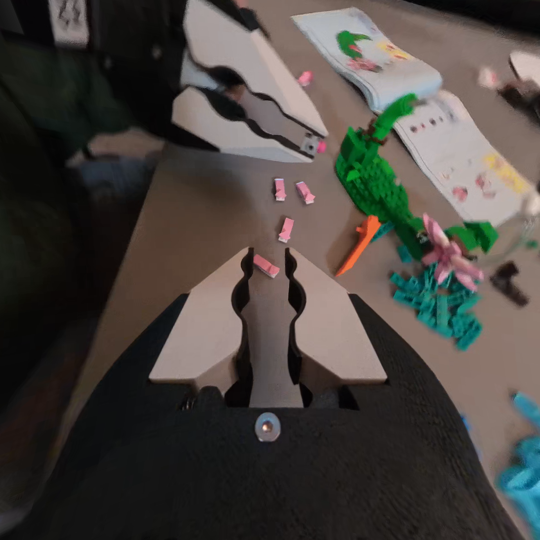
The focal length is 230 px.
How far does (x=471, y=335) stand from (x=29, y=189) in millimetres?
394

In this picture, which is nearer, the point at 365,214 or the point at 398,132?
the point at 365,214

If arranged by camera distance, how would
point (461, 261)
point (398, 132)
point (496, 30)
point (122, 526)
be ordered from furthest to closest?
point (496, 30), point (398, 132), point (461, 261), point (122, 526)

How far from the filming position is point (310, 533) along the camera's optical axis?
0.04 metres

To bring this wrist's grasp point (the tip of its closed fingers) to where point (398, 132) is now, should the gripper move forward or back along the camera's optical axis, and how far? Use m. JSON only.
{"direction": "forward", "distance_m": 0.115}

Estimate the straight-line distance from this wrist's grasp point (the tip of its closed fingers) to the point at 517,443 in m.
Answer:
0.25

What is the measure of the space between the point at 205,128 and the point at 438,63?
1.368 ft

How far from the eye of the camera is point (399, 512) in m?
0.04

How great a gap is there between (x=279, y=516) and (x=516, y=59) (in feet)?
2.16

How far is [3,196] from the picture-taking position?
0.16 meters

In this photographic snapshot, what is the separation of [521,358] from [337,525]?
10.80 inches

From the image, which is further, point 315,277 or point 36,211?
point 36,211

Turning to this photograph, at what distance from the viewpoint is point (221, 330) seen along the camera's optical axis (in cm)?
7.8

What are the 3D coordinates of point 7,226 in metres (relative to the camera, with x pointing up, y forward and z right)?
(0.029, 0.150, -0.174)

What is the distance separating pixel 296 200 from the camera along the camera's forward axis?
0.22 metres

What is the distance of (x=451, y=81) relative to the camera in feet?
1.09

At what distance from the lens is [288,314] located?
186mm

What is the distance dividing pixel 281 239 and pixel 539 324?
26.3 centimetres

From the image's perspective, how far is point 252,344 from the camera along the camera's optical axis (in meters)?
0.17

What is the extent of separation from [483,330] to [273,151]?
0.24 m

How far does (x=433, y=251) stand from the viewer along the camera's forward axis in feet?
0.64

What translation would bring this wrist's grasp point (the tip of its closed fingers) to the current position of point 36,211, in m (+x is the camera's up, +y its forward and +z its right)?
(0.033, 0.029, -0.188)

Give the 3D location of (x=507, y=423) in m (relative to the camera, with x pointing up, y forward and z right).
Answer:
(-0.125, 0.184, 0.192)

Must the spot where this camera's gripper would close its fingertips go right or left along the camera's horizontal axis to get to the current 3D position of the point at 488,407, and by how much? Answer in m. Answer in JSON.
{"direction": "right", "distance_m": 0.180}

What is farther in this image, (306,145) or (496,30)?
(496,30)

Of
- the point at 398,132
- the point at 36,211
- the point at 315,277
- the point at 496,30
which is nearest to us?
the point at 315,277

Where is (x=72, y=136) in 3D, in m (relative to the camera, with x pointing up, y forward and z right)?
(0.137, 0.232, -0.201)
